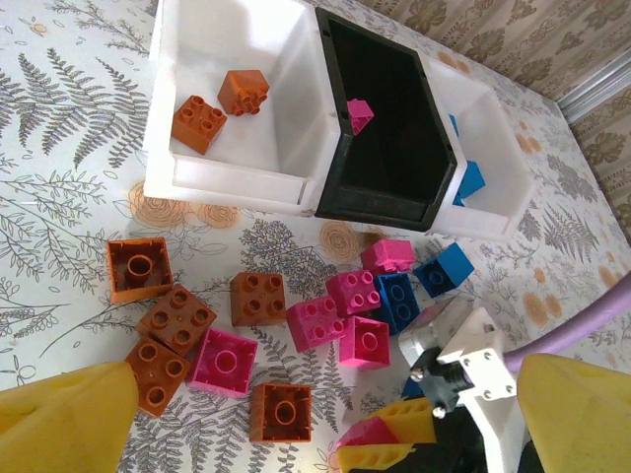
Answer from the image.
Can you tell whether the loose legos at (325, 315) is broader than 0.7 inches?
yes

Tell me how far it is between the containers at (237, 183) and the loose legos at (325, 315).
about 4 inches

